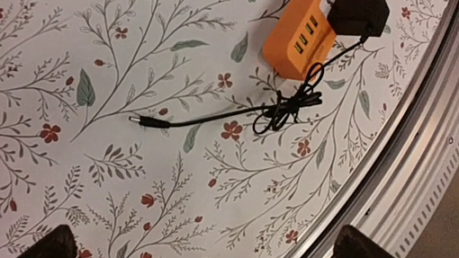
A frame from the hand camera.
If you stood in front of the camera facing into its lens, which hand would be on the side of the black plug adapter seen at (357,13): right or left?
Left
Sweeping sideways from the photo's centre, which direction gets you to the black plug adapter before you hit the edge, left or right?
Right
